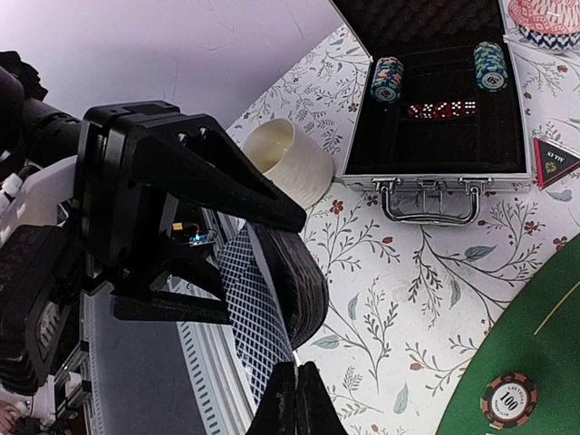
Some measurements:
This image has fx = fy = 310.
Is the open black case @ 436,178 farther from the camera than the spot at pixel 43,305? yes
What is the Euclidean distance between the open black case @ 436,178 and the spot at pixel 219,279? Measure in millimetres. about 220 millimetres
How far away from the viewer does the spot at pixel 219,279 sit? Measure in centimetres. about 17.1 centimetres
